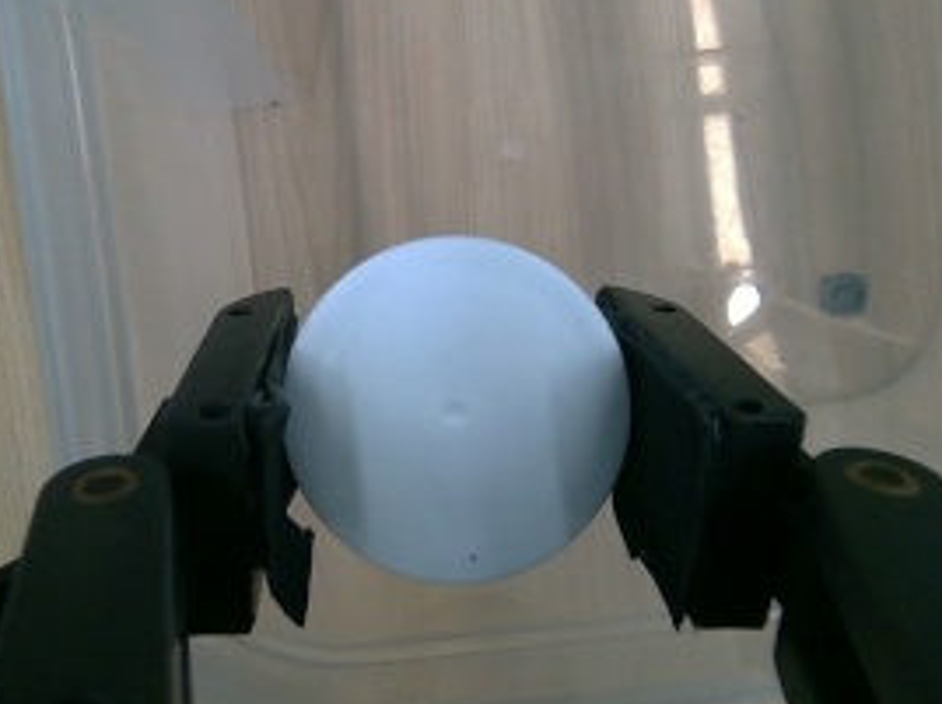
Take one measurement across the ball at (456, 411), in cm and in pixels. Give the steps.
True size ≈ 3.9 cm
Opposite edges: (456, 239), (456, 583)
Apparent size = 583 - 239 = 344 px
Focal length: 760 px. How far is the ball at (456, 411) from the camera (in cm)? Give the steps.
Depth = focal length · true size / apparent size = 760 · 3.9 / 344 = 8.6 cm
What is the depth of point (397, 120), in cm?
18.9
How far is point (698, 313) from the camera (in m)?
0.192
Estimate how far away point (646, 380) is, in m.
0.084
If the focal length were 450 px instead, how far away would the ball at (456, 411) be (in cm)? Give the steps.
Depth = focal length · true size / apparent size = 450 · 3.9 / 344 = 5.1 cm
